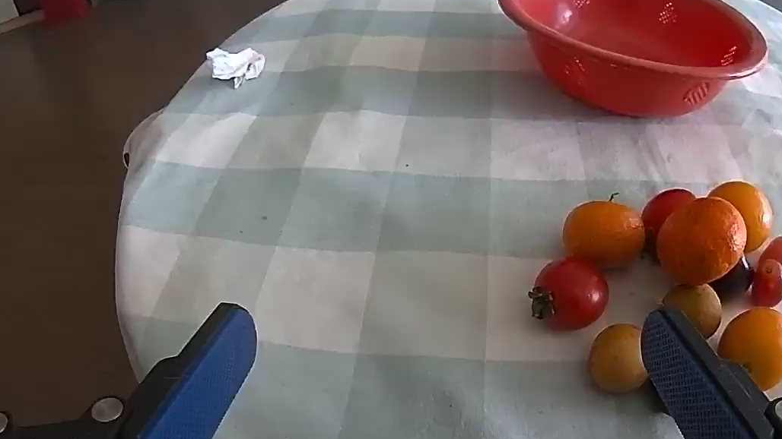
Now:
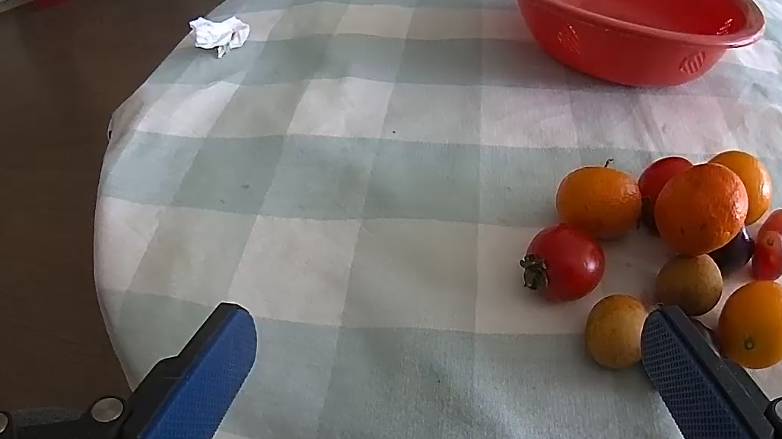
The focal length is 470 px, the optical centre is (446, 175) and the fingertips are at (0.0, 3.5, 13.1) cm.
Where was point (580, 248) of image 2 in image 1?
[585, 280]
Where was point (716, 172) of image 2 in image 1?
[716, 206]
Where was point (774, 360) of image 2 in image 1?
[772, 383]
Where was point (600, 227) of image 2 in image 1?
[604, 259]
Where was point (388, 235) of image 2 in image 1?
[401, 266]
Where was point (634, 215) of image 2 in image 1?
[637, 246]
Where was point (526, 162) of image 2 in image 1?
[534, 194]
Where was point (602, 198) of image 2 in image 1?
[606, 231]
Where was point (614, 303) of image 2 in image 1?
[616, 332]
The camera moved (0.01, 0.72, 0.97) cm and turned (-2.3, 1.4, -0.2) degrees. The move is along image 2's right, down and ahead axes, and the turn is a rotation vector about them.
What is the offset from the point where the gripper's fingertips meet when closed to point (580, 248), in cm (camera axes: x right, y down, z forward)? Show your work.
Match in image 1: (585, 280)
Lens distortion: too large to triangulate
Depth ≈ 17.5 cm
Right of the camera ≈ 5.2 cm
Down from the camera ≈ 2.8 cm
From the fingertips = (right, down, depth) − fingertips = (5.2, 2.8, 17.5) − (0.0, 3.5, 13.1) = (5.2, -0.7, 4.4) cm
Is that point where the fingertips would close? no
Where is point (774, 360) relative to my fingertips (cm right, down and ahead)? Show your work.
Match in image 1: (772, 383)
Lens distortion: too large to triangulate
Depth ≈ 13.9 cm
Right of the camera ≈ 12.8 cm
Down from the camera ≈ 7.2 cm
From the fingertips = (right, down, depth) − fingertips = (12.8, 7.2, 13.9) − (0.0, 3.5, 13.1) = (12.8, 3.7, 0.8) cm
Is that point where the fingertips would close? no
